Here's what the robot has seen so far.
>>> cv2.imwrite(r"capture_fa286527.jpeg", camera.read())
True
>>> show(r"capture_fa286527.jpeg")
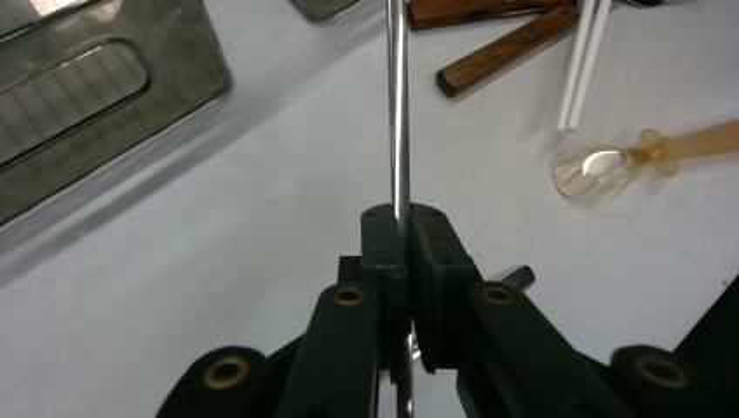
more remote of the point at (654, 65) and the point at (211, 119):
point at (654, 65)
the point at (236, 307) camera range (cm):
16.6
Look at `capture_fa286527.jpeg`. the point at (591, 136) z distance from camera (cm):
20.9
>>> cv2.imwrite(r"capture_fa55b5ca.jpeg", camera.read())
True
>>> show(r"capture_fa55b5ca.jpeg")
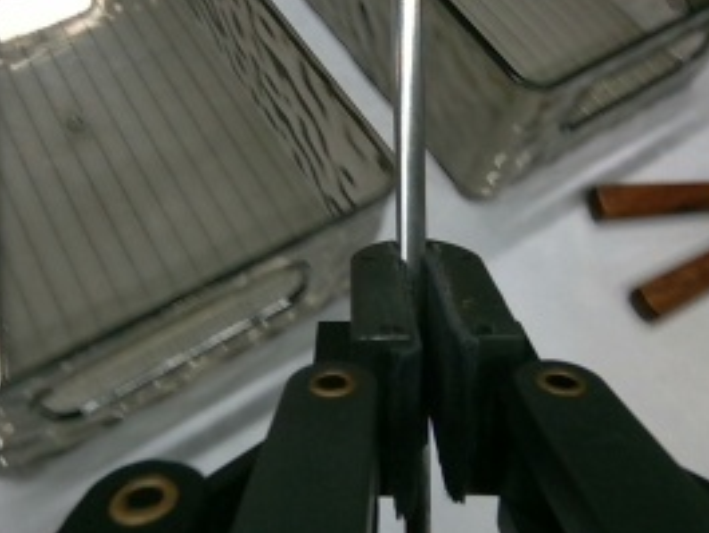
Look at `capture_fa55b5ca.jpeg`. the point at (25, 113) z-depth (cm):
25.7
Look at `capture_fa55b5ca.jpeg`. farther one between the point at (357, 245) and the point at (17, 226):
point at (17, 226)
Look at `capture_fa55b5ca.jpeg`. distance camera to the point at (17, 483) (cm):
19.7
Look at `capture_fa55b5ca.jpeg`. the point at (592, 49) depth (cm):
29.6
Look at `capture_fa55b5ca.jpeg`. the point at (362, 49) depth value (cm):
26.9
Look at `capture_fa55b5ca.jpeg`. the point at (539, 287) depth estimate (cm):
24.1
